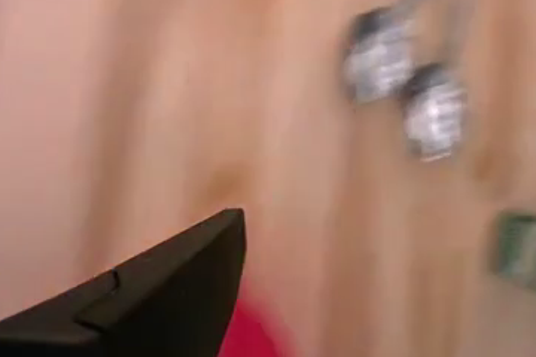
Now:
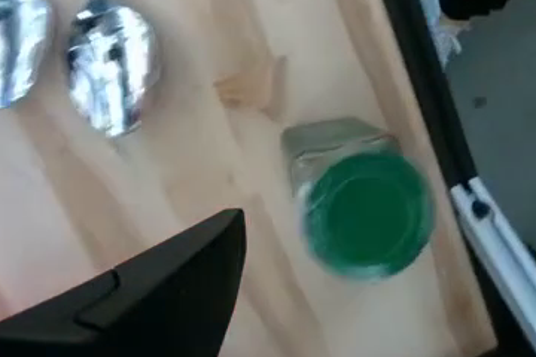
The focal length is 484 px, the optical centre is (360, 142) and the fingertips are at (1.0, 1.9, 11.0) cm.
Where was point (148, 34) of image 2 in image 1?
[463, 102]
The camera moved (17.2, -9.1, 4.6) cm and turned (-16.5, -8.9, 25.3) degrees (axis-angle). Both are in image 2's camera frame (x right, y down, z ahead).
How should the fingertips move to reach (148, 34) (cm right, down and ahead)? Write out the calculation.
In image 1: (463, 102)
Lens distortion: small
With the camera's turn undone = (463, 102) rotated by (16.5, 8.9, -25.3) degrees = (491, -112)
Disparity in x = 491 - 148 = 343 px
Pixels from centre = 491 - 360 = 131 px
Depth = (focal length × move right - pixels from centre × move ahead) / disparity = (484 × 17.2 - 131 × 4.6) / 343 = (8324.8 - 602.6) / 343 = 7722.2 / 343 = 22.5 cm
Right of the camera = (x - centre x) × depth / focal length = (148 - 360) × 22.5 / 484 = -9.9 cm
Down from the camera = (y - centre y) × depth / focal length = (34 - 142) × 22.5 / 484 = -5.0 cm
From the fingertips = (right, down, depth) - fingertips = (-9.9, -5.0, 22.5) - (1.0, 1.9, 11.0) = (-10.9, -6.9, 11.5) cm
Between the fingers? no
